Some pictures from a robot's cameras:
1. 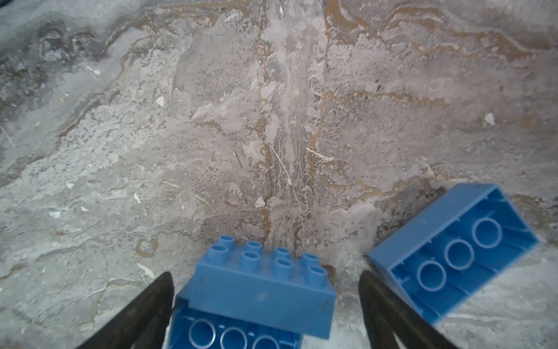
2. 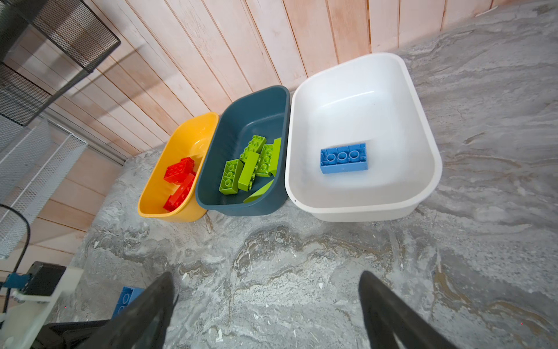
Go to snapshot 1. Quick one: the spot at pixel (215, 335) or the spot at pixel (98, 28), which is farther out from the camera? the spot at pixel (98, 28)
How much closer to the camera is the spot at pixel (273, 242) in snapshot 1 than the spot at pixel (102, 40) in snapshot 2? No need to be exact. 322 mm
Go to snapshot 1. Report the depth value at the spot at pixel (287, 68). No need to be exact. 124 mm
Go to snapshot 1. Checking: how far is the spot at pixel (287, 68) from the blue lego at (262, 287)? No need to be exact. 117 mm
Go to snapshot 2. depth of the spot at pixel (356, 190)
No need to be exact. 283 mm
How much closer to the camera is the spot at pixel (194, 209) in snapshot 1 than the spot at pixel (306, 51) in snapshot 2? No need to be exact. 308 mm
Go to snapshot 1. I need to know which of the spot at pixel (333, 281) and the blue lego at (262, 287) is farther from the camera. the spot at pixel (333, 281)
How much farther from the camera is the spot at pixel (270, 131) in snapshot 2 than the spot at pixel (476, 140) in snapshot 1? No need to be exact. 319 mm
